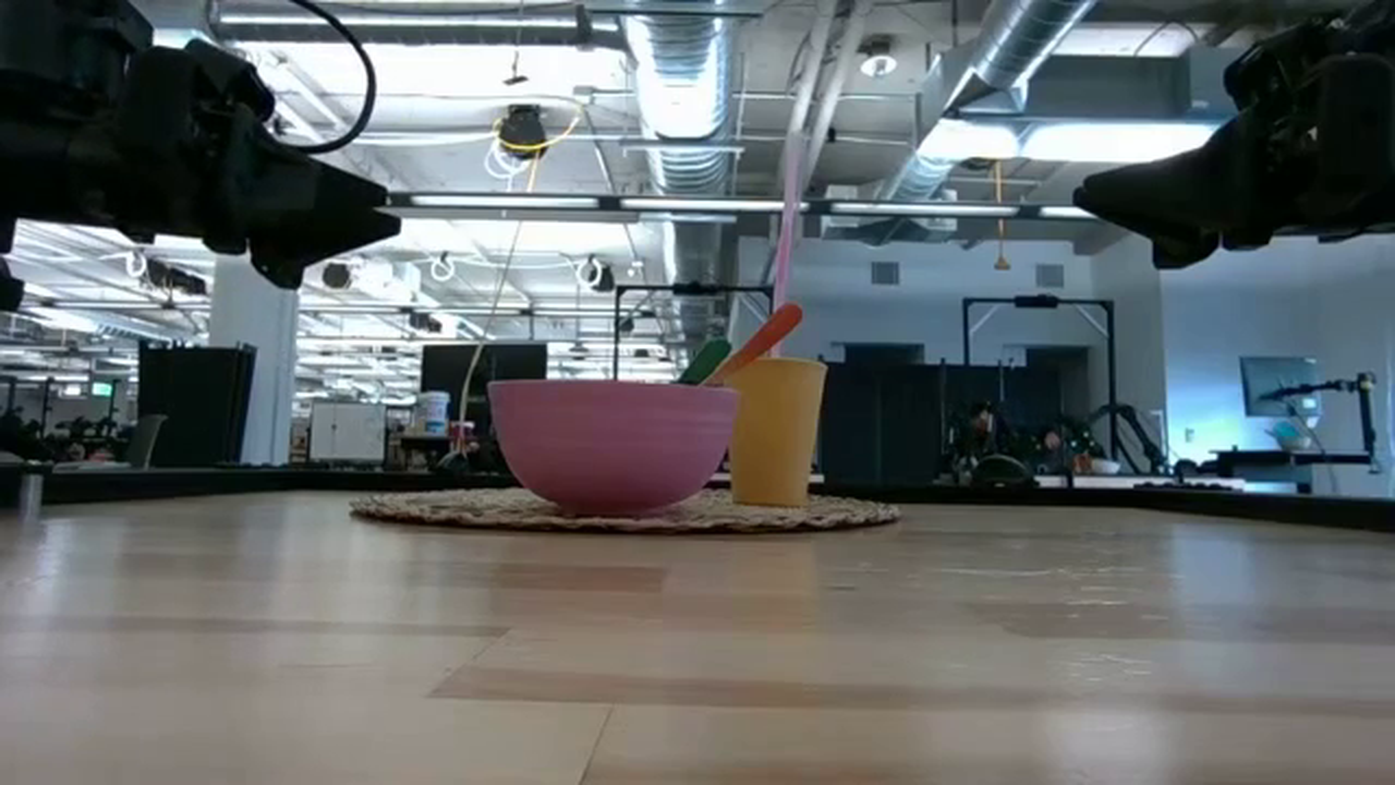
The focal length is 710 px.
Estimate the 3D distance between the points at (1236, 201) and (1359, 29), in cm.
9.7
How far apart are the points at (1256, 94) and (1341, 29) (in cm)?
5.2
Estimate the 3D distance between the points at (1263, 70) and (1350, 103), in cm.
10.1
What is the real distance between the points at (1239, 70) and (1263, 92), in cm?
2.3
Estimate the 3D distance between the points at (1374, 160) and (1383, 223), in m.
0.083
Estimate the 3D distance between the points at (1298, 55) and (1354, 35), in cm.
2.3
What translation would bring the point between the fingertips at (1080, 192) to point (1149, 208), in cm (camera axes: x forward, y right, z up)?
-2.7, 2.4, -1.6
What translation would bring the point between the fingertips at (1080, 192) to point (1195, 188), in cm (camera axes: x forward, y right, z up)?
-3.3, 4.4, -0.7
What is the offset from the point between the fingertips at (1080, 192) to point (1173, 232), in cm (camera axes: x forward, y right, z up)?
0.2, 5.6, -2.3
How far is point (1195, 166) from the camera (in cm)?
38.3
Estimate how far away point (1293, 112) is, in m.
0.369
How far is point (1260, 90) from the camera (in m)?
0.397
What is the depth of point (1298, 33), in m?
0.372
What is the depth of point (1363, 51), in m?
0.349
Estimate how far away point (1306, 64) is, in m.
0.366
